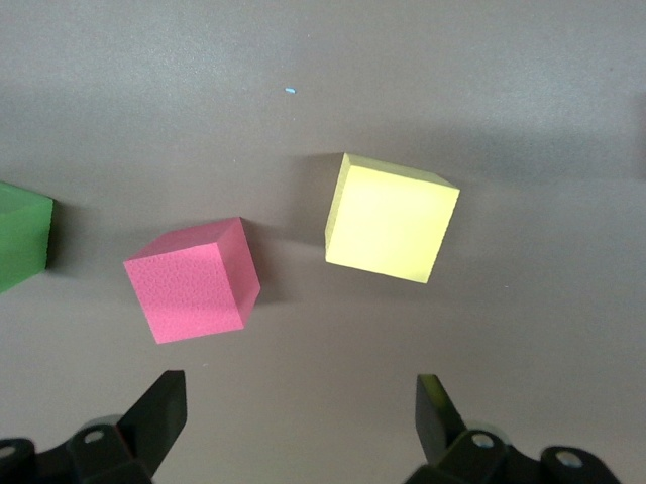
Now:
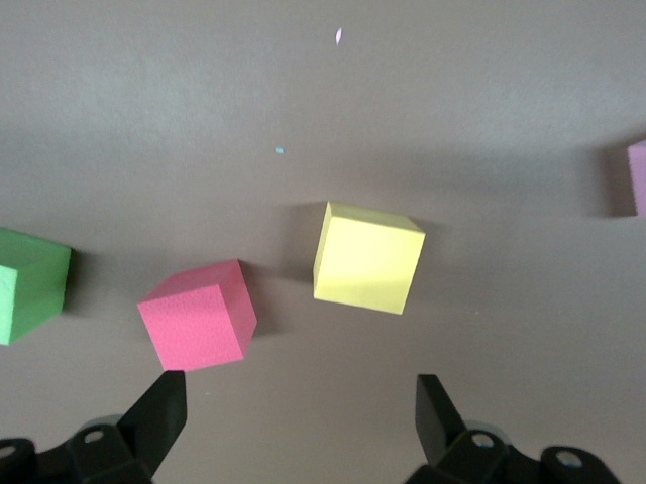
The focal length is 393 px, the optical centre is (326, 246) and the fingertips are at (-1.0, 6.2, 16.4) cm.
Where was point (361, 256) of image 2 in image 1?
[383, 214]
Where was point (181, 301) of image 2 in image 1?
[173, 261]
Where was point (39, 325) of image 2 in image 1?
[18, 284]
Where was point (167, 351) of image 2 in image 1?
[157, 316]
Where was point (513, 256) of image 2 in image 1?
[554, 222]
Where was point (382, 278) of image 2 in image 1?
[405, 242]
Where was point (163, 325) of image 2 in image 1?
[152, 287]
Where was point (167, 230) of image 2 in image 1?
[160, 181]
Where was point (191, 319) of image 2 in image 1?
[184, 281]
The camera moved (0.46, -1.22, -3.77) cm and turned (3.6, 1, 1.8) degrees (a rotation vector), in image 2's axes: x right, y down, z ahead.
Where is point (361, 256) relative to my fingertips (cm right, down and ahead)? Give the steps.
In image 1: (383, 214)
Lens distortion: small
Without the rotation = (383, 214) rotated by (-3.6, -1, -1.8) degrees = (375, 237)
Disparity in y = 237 - 256 = -19 px
Pixels from centre = 237 - 246 = -9 px
Depth = (focal length * move down - pixels from centre * move ahead) / disparity = (393 * (-1.22) - (-9) * (-3.77)) / (-19) = (-479.46 - 33.93) / (-19) = -513.39 / (-19) = 27.0 cm
Right of the camera = (x - centre x) * depth / focal length = (361 - 326) * 27.0 / 393 = 2.4 cm
Down from the camera = (y - centre y) * depth / focal length = (256 - 246) * 27.0 / 393 = 0.7 cm
Offset = (right, down, depth) - fingertips = (2.4, 0.7, 27.0) - (-1.0, 6.2, 16.4) = (3.4, -5.5, 10.6) cm
Is that point where the fingertips would close? no
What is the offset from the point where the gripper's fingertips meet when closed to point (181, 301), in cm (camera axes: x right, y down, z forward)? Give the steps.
In image 1: (173, 261)
Lens distortion: small
Without the rotation = (173, 261) rotated by (-3.6, -1, -1.8) degrees = (165, 291)
Disparity in x = 165 - 181 = -16 px
Pixels from centre = 165 - 326 = -161 px
Depth = (focal length * move right - pixels from centre * move ahead) / disparity = (393 * 0.46 - (-161) * (-3.77)) / (-16) = (180.78 - 606.97) / (-16) = -426.19 / (-16) = 26.6 cm
Right of the camera = (x - centre x) * depth / focal length = (181 - 326) * 26.6 / 393 = -9.8 cm
Down from the camera = (y - centre y) * depth / focal length = (301 - 246) * 26.6 / 393 = 3.7 cm
Offset = (right, down, depth) - fingertips = (-9.8, 3.7, 26.6) - (-1.0, 6.2, 16.4) = (-8.8, -2.5, 10.2) cm
Is that point where the fingertips would close? no
